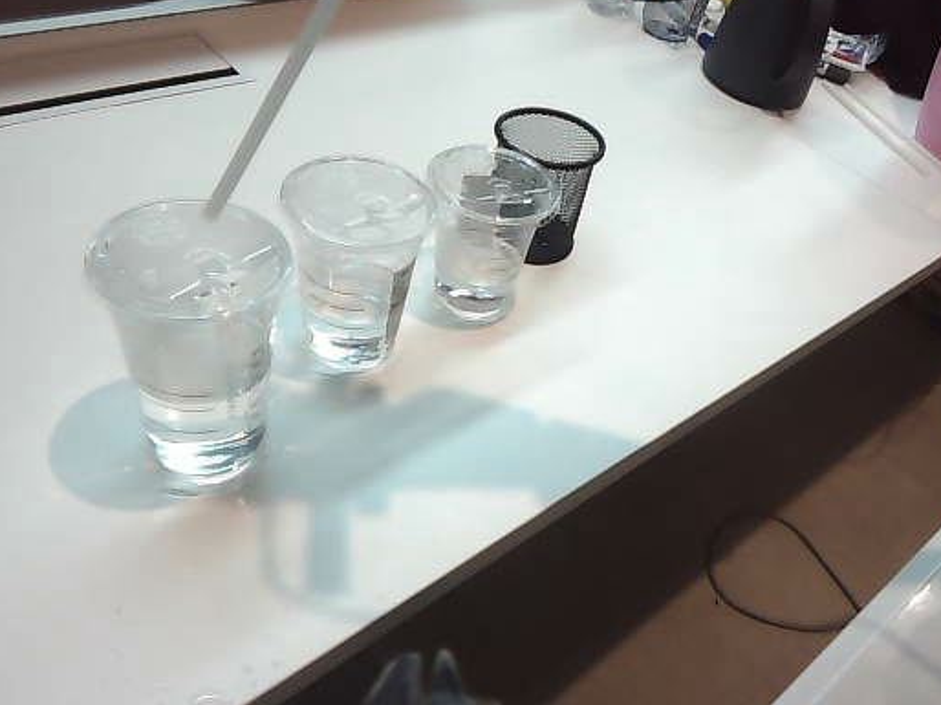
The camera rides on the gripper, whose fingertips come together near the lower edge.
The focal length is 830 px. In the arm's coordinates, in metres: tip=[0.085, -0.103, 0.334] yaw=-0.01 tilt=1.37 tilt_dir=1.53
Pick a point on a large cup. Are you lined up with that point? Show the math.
Large cup: at (187, 281)
Going straight down, the gripper lands: below the image
Error right in the image ≈ -0.125 m
Error up in the image ≈ 0.282 m
Image right, in the arm's axes = (cos(yaw), sin(yaw)) = (cos(-0.01), sin(-0.01)) = (1.000, -0.010)
Image up, in the arm's axes = (-sin(yaw), cos(yaw)) = (0.010, 1.000)
Move = error right * image right + error up * image up = -0.125 * (1.000, -0.010) + 0.282 * (0.010, 1.000) = (-0.122, 0.283) m
Goal = tip + move = (0.085, -0.103) + (-0.122, 0.283) = (-0.037, 0.180) m
Length of the move = sqrt((-0.122)^2 + 0.283^2) = 0.308 m
Lined up (within 0.02 m)? 0.308 >= 0.02, so no
